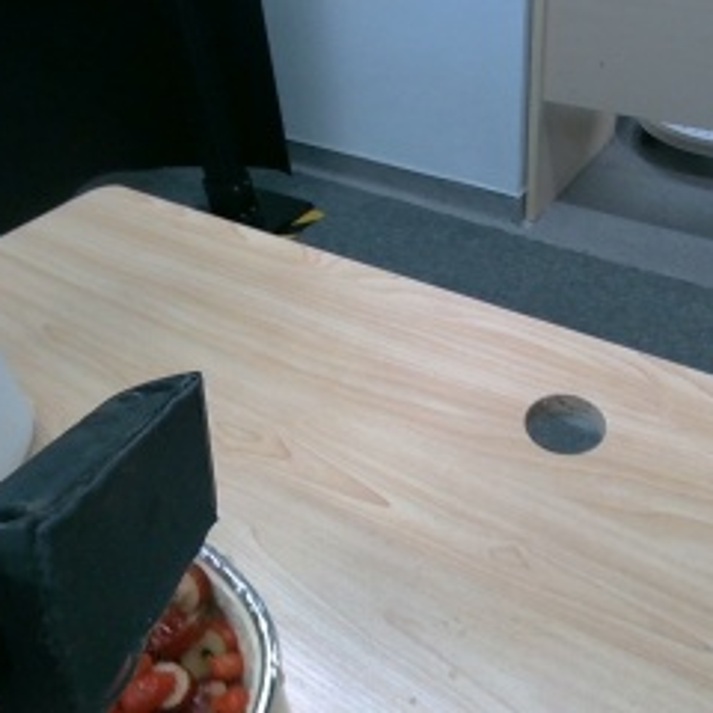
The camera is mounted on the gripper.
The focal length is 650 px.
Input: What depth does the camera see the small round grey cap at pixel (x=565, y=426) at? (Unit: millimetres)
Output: 400 mm
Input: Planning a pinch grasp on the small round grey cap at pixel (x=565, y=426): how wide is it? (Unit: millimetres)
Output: 49 mm
